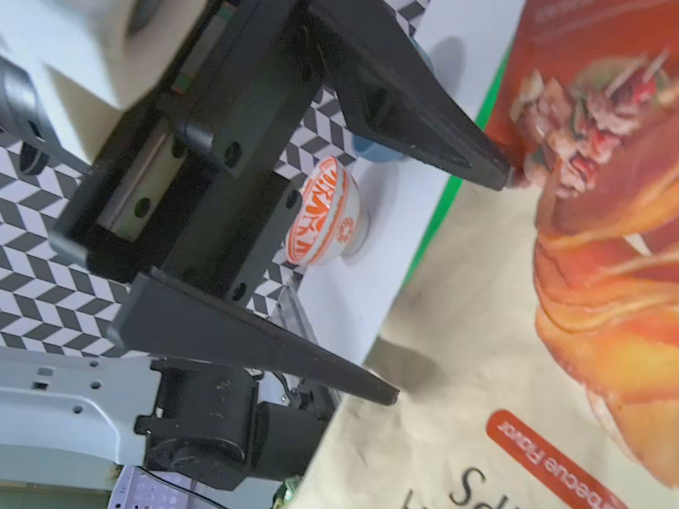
From the camera's point of view, is the orange-white bowl at (323, 216) more than 90 cm away? Yes or no?
=> No
how far is it the orange-white bowl at (323, 216) to the surface at (348, 192)
=> 3.3 cm
Judging by depth only, is the surface at (31, 10) nearer to the viewer than the surface at (377, 416)? Yes or no?
=> Yes
Of the surface at (151, 282) and the surface at (655, 261), which has the smaller depth?
=> The surface at (655, 261)
How far back from the lens is the surface at (348, 192)?
=> 47.6 cm
Checking: how far is the surface at (537, 1) from my camera right now?
=> 15.8 cm
